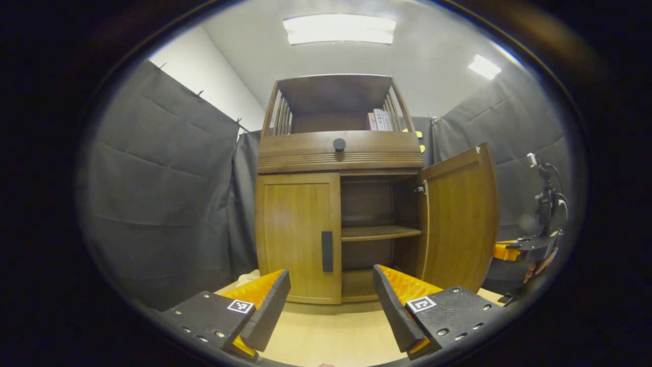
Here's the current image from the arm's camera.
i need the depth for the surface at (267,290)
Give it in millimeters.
94 mm

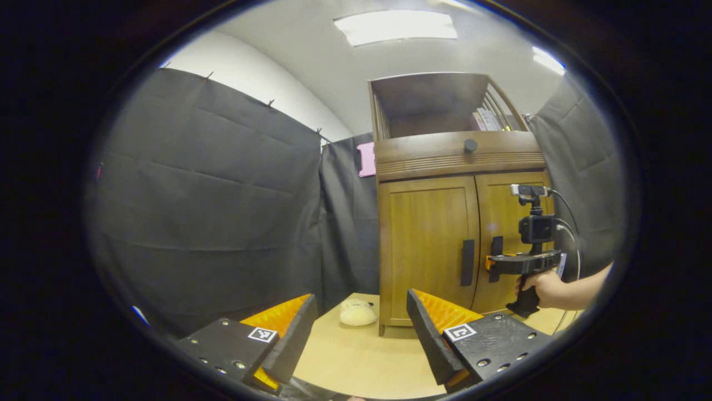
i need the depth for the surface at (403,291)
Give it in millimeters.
455 mm

